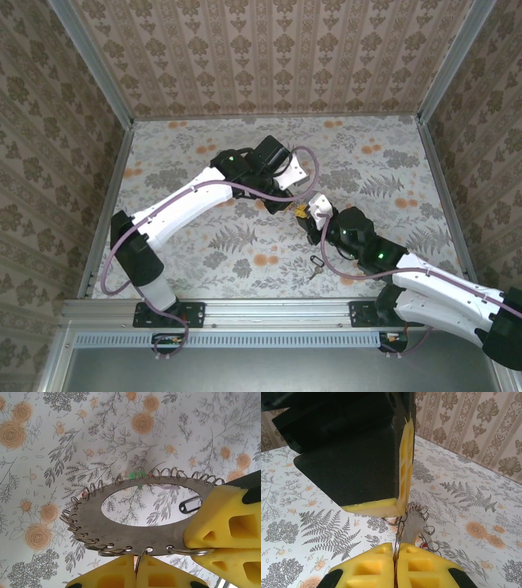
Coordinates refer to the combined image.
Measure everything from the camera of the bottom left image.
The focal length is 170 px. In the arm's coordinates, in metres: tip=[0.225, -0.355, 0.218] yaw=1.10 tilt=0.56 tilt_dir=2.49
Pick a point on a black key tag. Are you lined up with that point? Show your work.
Black key tag: at (191, 506)
Spot straight below the gripper: (122, 531)
Error right in the image ≈ 0.122 m
Error up in the image ≈ 0.040 m
Image right, in the arm's axes = (cos(yaw), sin(yaw)) = (cos(1.10), sin(1.10)) = (0.454, 0.891)
Image up, in the arm's axes = (-sin(yaw), cos(yaw)) = (-0.891, 0.454)
Move = error right × image right + error up × image up = 0.122 × (0.454, 0.891) + 0.040 × (-0.891, 0.454) = (0.020, 0.127) m
New position = tip + move = (0.225, -0.355) + (0.020, 0.127) = (0.245, -0.228) m
Distance to move = √(0.020² + 0.127²) = 0.129 m
Lined up (within 0.02 m)? 0.129 ≥ 0.02, so no
